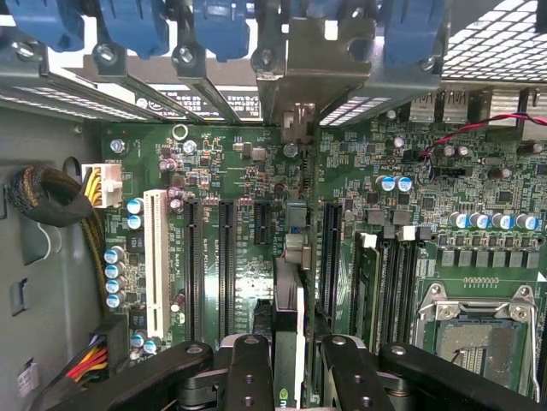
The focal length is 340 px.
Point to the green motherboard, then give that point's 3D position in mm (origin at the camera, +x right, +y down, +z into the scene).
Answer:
[249, 283], at (-14, 45, 205)

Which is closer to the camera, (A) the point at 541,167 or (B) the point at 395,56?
(B) the point at 395,56

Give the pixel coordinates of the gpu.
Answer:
(290,301)

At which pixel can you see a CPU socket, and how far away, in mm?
(479,329), 209 mm

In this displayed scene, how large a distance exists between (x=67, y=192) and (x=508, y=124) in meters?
0.22

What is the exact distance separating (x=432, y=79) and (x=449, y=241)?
0.14m

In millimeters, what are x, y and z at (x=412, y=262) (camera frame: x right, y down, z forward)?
(84, 32, 201)

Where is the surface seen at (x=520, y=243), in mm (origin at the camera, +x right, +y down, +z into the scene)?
(152, 21, 203)

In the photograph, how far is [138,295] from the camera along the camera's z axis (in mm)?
206

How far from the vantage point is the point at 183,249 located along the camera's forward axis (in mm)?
202

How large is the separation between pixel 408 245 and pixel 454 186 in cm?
4.4

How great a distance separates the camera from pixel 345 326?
20.7cm

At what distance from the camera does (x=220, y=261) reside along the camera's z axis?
203 millimetres

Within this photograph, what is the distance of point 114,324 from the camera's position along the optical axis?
0.645 feet

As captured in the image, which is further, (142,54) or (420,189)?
(420,189)

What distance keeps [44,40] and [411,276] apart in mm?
202

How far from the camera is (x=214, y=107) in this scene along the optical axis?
0.465 feet

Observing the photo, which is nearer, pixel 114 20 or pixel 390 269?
pixel 114 20

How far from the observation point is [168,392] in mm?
87

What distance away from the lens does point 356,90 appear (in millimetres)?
93
